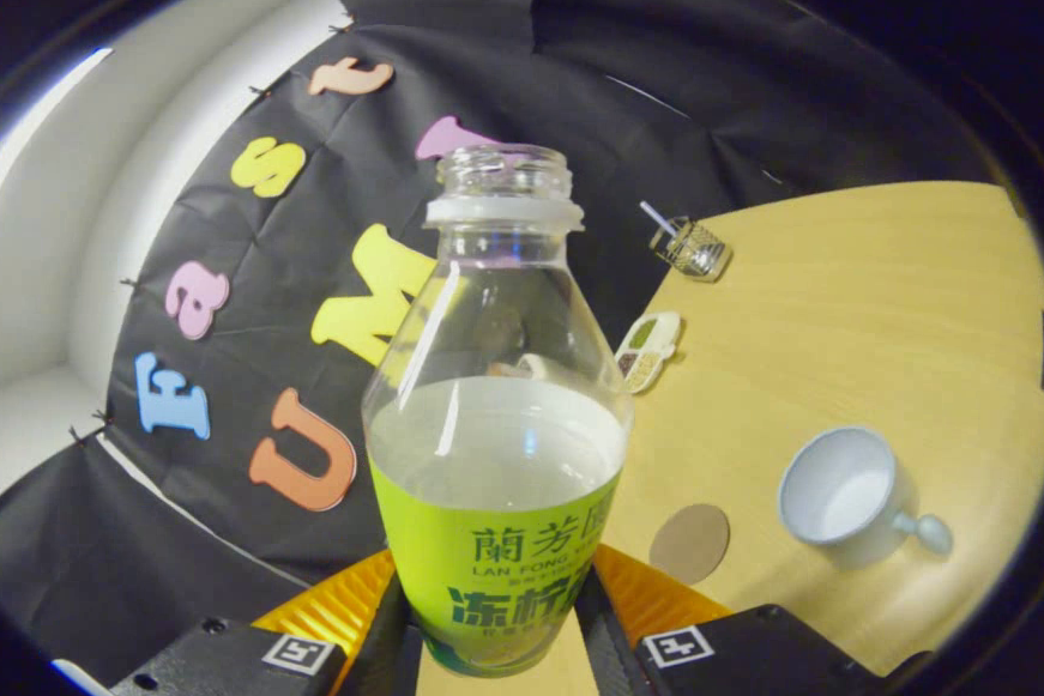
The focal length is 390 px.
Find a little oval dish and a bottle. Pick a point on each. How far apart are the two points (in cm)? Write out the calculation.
Little oval dish: pixel (646, 350), depth: about 62.4 cm
Bottle: pixel (496, 429), depth: about 7.3 cm
Gap across the image: about 27.6 cm
Depth gap = 62.4 - 7.3 = 55.1 cm
Distance = sqrt(gap across the image^2 + depth gap^2) = sqrt(27.6^2 + 55.1^2) = 61.6 cm
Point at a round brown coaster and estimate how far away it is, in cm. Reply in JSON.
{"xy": [689, 543], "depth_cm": 32.0}
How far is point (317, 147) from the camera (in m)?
0.694
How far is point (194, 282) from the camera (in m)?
0.759
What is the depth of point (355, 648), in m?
0.070
